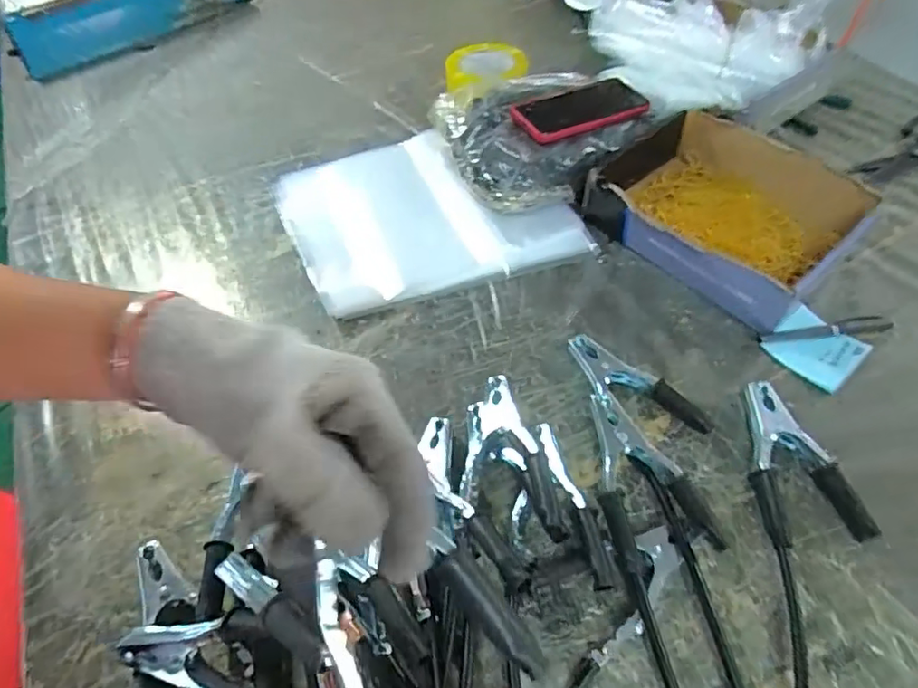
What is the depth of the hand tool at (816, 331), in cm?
57.4
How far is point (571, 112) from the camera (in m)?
0.699
